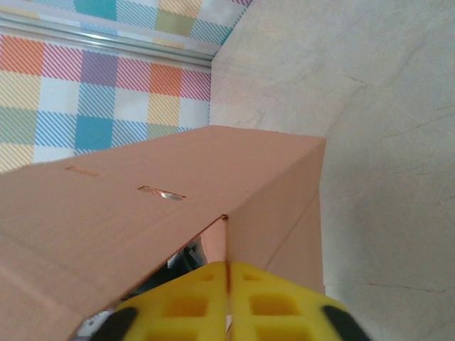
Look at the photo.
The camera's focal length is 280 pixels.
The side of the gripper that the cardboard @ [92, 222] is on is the left.
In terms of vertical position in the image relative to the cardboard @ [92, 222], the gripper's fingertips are further down.
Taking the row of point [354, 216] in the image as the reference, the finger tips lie below it.
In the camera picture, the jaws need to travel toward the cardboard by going up.
